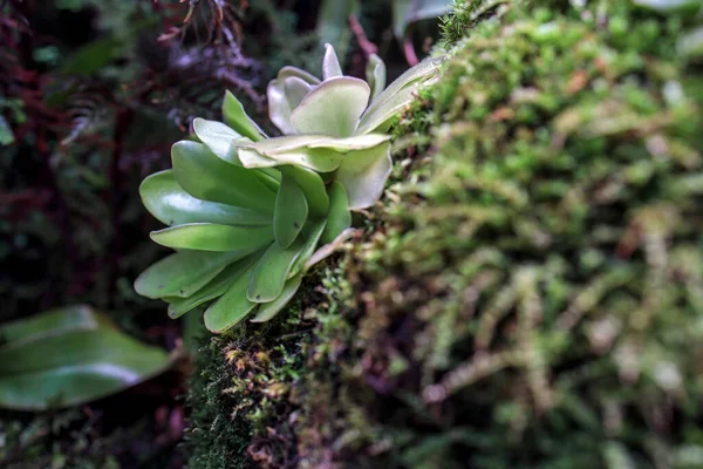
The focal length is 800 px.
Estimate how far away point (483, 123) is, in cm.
22.1
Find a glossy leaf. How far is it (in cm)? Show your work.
Pixel: (189, 205)
Edges: (140, 191), (268, 223)
Size in pixels = sqrt((268 - 140)**2 + (223 - 191)**2) = 132 px
Actual size ~ 4.9 cm
Depth = focal length * actual size / size in pixels = 800 * 4.9 / 132 = 29.7 cm
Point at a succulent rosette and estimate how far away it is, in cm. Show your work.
Pixel: (271, 189)
Edges: (163, 299), (437, 60)
Size in pixels = sqrt((437 - 163)**2 + (299 - 60)**2) = 364 px
Actual size ~ 12.4 cm
Depth = focal length * actual size / size in pixels = 800 * 12.4 / 364 = 27.3 cm
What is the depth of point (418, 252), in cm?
21.6
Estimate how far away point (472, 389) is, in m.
0.20
